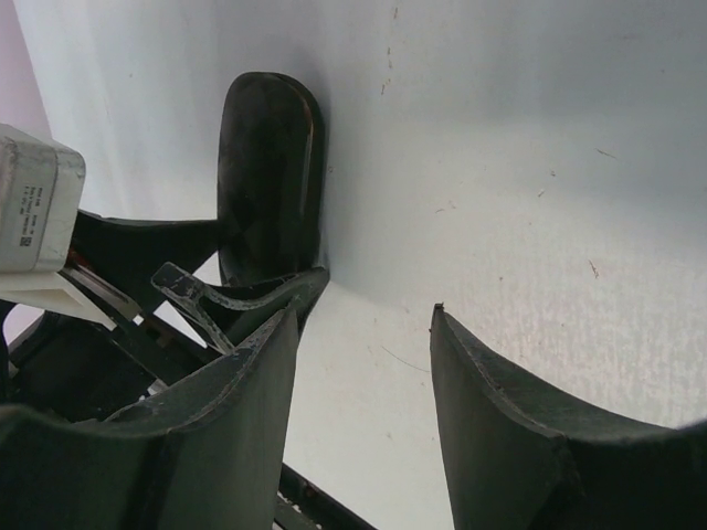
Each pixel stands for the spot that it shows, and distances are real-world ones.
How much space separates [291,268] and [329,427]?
13.5 cm

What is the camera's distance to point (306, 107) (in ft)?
0.748

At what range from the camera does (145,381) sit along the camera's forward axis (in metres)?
0.212

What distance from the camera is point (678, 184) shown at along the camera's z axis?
0.143m

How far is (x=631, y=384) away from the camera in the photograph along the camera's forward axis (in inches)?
6.72

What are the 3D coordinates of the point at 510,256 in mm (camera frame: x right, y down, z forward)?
(65, -3, 193)

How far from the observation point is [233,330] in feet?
0.648

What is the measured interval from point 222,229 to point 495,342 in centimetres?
16.7

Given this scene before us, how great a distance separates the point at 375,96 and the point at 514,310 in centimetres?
11.6

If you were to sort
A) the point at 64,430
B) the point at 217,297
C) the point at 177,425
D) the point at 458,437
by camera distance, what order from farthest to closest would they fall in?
the point at 217,297 > the point at 458,437 > the point at 177,425 > the point at 64,430

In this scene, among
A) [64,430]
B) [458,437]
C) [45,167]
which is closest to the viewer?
[64,430]

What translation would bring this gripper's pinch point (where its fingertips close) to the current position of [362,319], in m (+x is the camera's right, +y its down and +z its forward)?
(0.003, 0.015, 0.126)

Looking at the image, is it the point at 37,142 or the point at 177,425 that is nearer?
the point at 177,425

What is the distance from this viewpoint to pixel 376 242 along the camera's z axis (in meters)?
0.249

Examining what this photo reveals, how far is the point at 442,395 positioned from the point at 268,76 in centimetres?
18.2

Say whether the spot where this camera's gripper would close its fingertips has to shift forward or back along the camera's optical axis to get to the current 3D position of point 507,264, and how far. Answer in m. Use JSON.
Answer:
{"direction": "forward", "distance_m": 0.046}

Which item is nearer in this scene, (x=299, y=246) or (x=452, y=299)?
(x=452, y=299)

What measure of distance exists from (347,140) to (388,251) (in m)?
0.060

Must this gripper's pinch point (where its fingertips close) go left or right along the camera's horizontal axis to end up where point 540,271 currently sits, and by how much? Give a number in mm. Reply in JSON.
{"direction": "right", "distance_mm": 71}

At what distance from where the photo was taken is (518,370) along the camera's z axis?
0.316 feet

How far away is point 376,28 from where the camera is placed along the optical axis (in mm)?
211

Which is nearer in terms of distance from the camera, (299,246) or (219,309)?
(219,309)

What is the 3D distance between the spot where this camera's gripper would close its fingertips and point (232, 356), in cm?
5.4

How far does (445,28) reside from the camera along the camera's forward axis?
186 mm

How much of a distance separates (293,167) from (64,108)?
1.618 feet

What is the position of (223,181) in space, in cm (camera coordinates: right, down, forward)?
(-7.3, -4.7, 27.0)

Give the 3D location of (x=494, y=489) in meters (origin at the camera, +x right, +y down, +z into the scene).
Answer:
(0.023, 0.036, 0.075)
